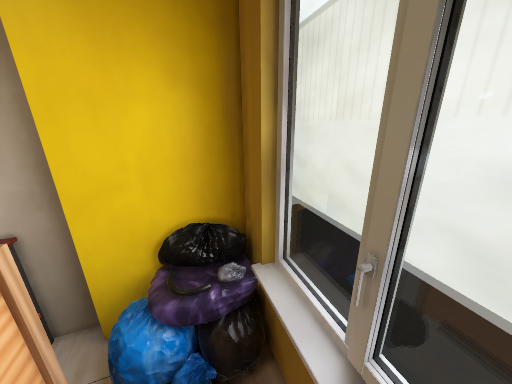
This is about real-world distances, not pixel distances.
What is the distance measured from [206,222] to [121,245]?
1.636 ft

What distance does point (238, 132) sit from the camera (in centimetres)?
127.7

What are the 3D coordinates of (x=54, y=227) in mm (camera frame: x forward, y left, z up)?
(1198, 1158, -204)

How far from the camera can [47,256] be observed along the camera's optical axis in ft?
4.02

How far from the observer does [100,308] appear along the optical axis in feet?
4.21

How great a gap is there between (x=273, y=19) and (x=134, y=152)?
0.92 m

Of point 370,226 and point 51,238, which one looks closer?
point 370,226

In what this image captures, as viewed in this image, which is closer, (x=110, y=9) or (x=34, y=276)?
(x=110, y=9)

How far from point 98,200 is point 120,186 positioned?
13.1 centimetres

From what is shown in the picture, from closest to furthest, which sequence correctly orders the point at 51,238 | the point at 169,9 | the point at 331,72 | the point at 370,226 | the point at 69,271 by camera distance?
1. the point at 370,226
2. the point at 169,9
3. the point at 51,238
4. the point at 69,271
5. the point at 331,72

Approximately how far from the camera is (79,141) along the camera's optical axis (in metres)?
1.01

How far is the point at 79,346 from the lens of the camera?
1317 millimetres

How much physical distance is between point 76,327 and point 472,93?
330.9 centimetres

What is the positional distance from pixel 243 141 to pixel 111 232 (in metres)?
0.93

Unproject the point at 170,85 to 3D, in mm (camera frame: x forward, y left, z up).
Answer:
(1082, 444, 553)

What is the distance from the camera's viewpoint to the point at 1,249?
1.781 feet

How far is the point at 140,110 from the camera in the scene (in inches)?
41.98

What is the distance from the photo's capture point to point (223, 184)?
4.389ft

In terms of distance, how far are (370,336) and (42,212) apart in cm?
164.8

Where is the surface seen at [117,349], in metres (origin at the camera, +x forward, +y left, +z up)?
(0.983, 0.653, -0.742)

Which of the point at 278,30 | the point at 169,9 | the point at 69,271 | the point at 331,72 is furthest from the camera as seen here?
the point at 331,72

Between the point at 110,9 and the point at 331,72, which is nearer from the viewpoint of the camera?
the point at 110,9

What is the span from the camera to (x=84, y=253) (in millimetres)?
1163
